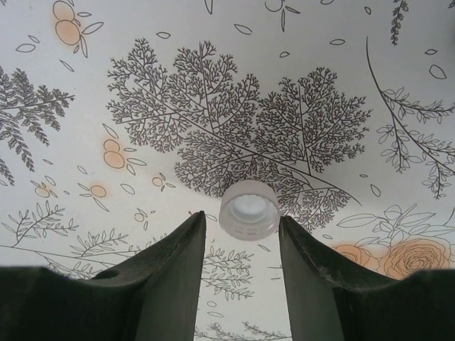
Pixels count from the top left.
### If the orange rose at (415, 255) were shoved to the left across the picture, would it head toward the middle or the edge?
The middle

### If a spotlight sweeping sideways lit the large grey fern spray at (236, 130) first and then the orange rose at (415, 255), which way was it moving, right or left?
Right

